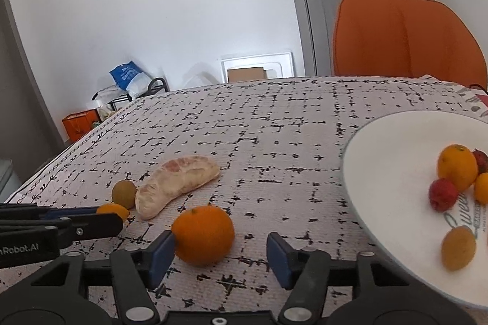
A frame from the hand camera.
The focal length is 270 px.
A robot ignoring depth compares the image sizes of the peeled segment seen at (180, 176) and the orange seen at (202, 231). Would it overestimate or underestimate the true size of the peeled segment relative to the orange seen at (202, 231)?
underestimate

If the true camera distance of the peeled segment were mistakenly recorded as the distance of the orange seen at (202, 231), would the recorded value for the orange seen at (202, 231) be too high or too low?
too high

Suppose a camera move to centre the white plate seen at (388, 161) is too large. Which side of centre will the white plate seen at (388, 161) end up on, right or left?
left

